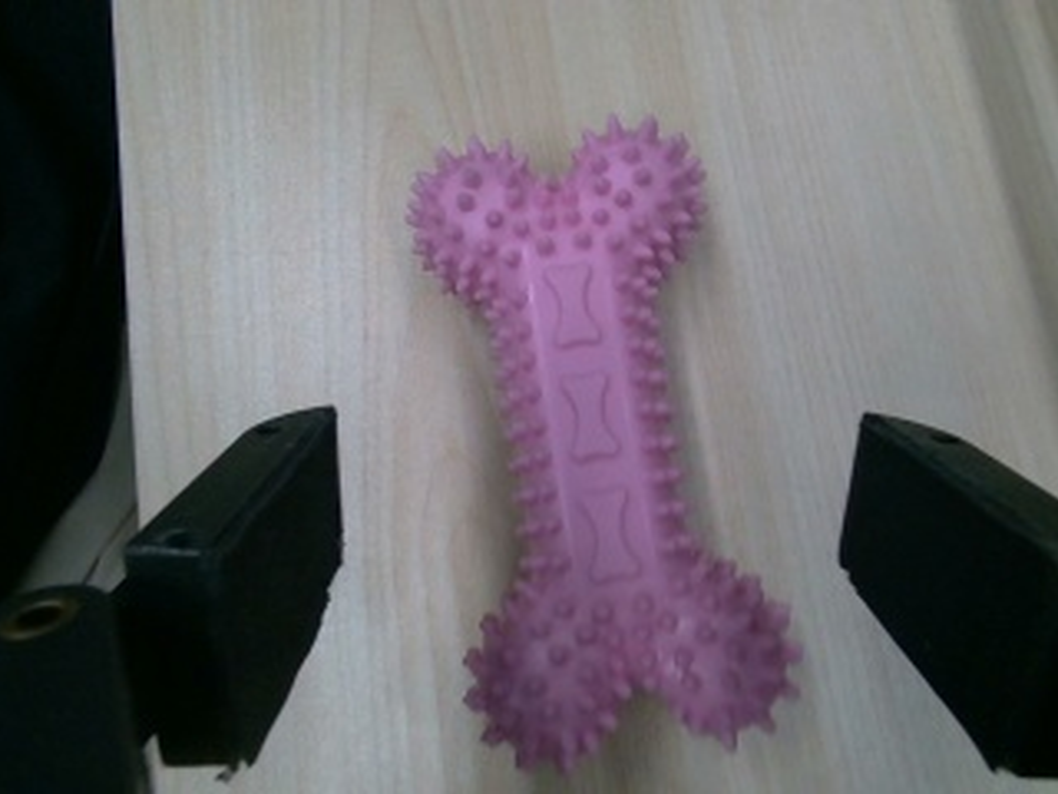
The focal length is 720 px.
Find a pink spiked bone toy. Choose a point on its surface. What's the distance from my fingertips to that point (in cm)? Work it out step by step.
Where the fingertips would meet: pixel (578, 438), depth ≈ 11.2 cm
Pink spiked bone toy: pixel (633, 613), depth ≈ 12.1 cm
Ahead = object depth − fingertip depth = 12.1 − 11.2 = 0.9 cm
Right of the fingertips ≈ 1.0 cm
Down from the fingertips ≈ 3.0 cm
Total distance = √(ahead² + right² + down²) = √(0.9² + 1.0² + 3.0²) = 3.3 cm
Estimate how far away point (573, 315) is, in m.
0.132
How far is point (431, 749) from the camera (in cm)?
14.5
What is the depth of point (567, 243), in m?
0.135
